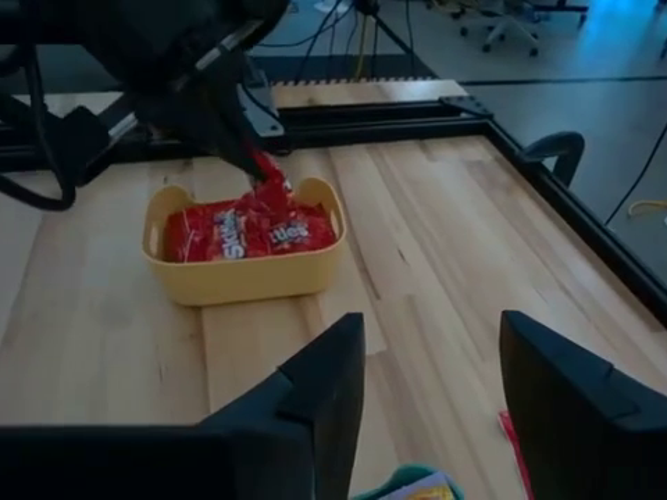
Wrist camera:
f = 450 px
What's the camera depth reading for the point at (641, 245)?
[1] 0.825 m [2] 1.716 m
Answer:
2
What's the camera depth reading for the point at (550, 38)?
[1] 7.465 m [2] 3.624 m
Answer:
2
What's the camera depth reading for the point at (519, 246)?
[1] 0.819 m [2] 0.446 m [3] 0.243 m
Answer:
2
What's the camera depth reading for the point at (552, 52)?
[1] 3.369 m [2] 4.841 m [3] 6.957 m [4] 2.345 m
Answer:
1
What's the camera depth reading for the point at (485, 357)?
[1] 0.348 m [2] 1.610 m [3] 0.748 m
Answer:
1
What's the camera depth reading for the point at (13, 259)?
[1] 0.603 m [2] 0.412 m [3] 0.281 m
Answer:
2
how far is the point at (485, 357) from the point at (550, 38) in real life
[1] 2.114 m [2] 4.143 m
Answer:
2
From the point at (519, 246), how far is the point at (13, 259)?
[1] 0.135 m [2] 0.463 m [3] 0.307 m [4] 0.204 m
Answer:
2
